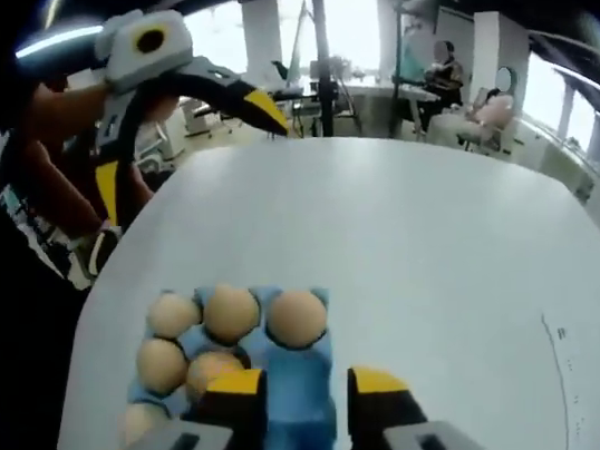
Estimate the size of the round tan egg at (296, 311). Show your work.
Actual size ≈ 3.7 cm
Opposite edges: (296, 291), (296, 348)
Apparent size = 348 - 291 = 57 px
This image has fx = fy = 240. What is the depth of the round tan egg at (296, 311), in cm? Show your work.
Distance from the camera = focal length * actual size / apparent size = 240 * 3.7 / 57 = 15.6 cm
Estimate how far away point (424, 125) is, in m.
1.657
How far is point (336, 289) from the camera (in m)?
0.204
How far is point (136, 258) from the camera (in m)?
0.248
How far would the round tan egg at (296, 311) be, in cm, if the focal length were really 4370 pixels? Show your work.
Distance from the camera = focal length * actual size / apparent size = 4370 * 3.7 / 57 = 283.7 cm
